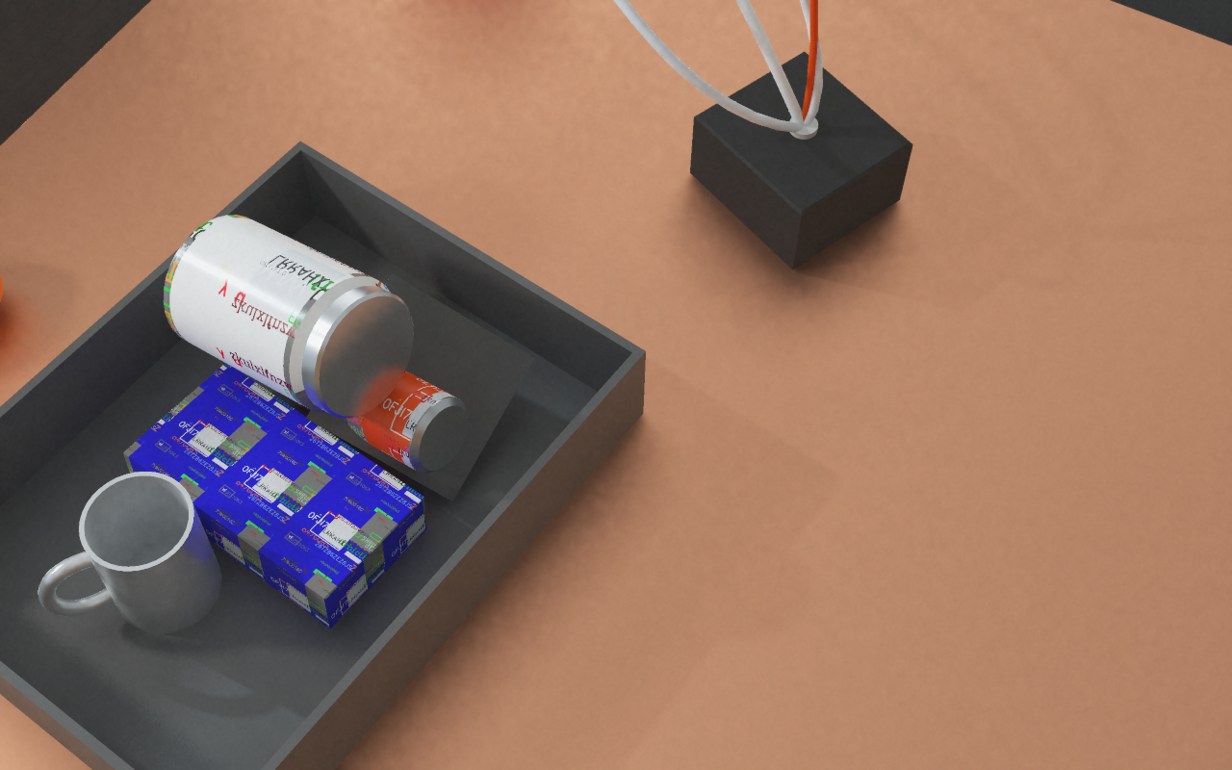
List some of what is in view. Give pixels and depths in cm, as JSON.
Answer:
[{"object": "jar", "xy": [289, 316], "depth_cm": 97.0}, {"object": "mug", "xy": [138, 537], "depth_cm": 103.5}]

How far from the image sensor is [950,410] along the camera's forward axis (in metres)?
1.119

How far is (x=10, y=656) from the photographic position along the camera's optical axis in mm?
1010

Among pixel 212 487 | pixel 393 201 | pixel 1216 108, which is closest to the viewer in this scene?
pixel 212 487

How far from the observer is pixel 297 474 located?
1036mm

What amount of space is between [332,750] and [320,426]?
0.215 m

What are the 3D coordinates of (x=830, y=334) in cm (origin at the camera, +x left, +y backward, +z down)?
(-15.1, -115.3, -3.6)

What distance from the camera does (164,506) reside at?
1.014 meters

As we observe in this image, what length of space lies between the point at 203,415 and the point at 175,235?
0.645 feet

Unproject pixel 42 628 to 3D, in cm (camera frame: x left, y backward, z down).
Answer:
(35.8, -102.1, 15.2)

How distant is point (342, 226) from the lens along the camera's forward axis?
119.0 centimetres

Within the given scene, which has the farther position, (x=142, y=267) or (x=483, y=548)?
(x=142, y=267)

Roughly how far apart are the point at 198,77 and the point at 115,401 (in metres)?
0.305

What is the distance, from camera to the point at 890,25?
1322 mm

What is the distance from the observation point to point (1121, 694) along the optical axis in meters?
1.006

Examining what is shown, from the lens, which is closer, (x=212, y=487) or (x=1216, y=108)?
(x=212, y=487)

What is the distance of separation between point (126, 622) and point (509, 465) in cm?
26.2

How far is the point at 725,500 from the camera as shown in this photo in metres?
1.079
